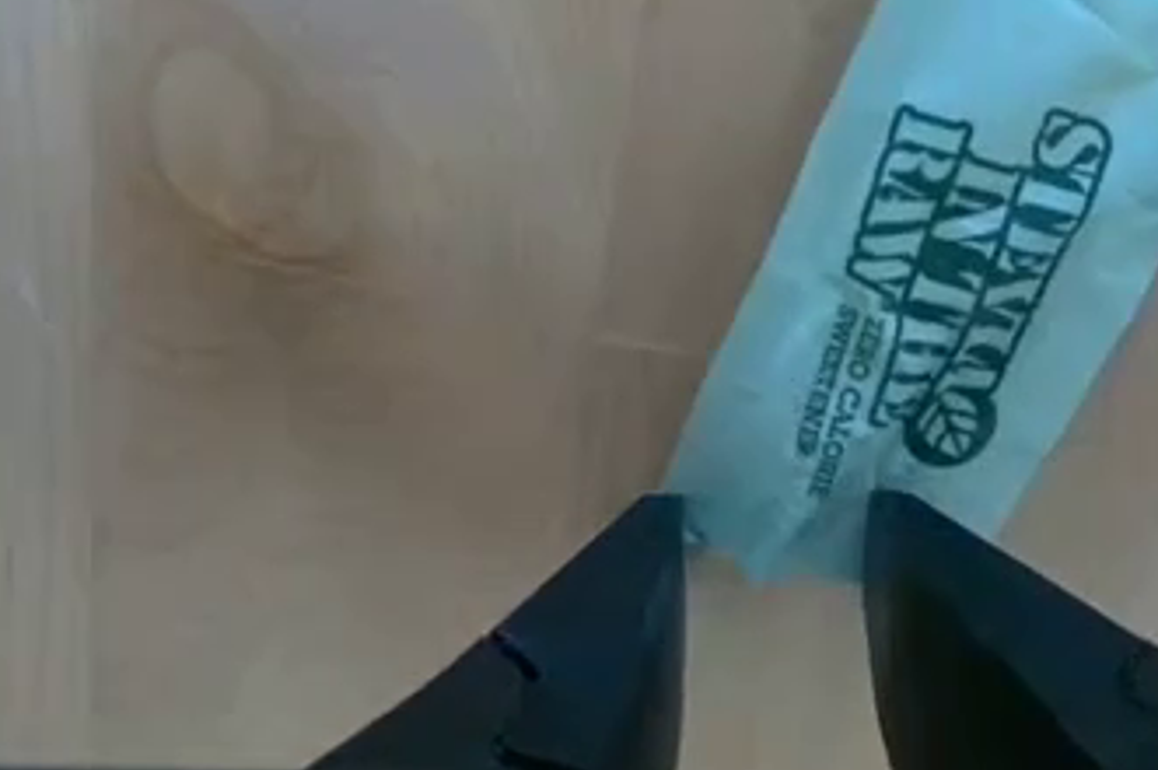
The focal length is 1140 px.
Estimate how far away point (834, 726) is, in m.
0.102
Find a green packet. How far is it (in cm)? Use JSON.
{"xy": [1054, 96], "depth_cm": 8.1}
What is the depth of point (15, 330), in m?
0.091
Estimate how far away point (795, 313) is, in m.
0.088
